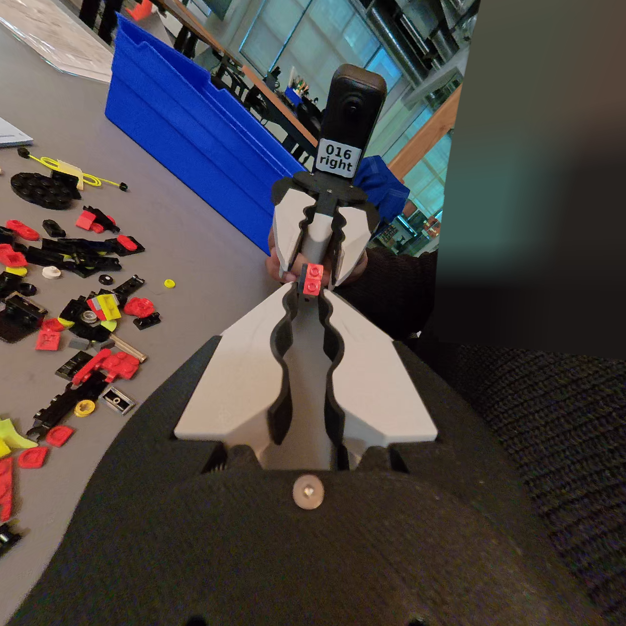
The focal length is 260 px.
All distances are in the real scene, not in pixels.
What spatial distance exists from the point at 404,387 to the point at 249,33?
7.090 meters

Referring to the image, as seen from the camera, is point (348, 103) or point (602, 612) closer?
point (602, 612)

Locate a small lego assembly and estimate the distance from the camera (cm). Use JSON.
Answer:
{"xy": [312, 282], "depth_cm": 13.5}

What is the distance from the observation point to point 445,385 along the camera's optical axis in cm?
7.7

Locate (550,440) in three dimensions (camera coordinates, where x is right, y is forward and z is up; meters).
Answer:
(0.119, 0.132, -0.064)

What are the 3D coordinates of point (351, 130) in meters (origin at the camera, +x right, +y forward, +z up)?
(0.033, 0.229, 0.159)

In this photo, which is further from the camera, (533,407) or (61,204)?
(61,204)

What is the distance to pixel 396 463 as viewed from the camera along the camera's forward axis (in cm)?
6.1

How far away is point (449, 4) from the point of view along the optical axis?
3.088m

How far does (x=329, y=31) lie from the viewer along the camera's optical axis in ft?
15.614

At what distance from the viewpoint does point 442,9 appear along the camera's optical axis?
135.07 inches

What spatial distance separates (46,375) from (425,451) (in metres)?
0.176

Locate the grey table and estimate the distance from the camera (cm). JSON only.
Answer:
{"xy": [189, 257], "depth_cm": 26.8}

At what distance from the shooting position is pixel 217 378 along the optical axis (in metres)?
0.079

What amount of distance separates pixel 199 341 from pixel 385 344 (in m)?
0.167

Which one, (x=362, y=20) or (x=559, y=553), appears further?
(x=362, y=20)

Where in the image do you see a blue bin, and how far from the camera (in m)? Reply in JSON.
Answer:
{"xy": [203, 135], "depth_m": 0.320}

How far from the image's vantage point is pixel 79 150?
257 mm

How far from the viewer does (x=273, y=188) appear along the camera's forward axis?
8.47 inches

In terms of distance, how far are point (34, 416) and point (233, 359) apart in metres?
0.108
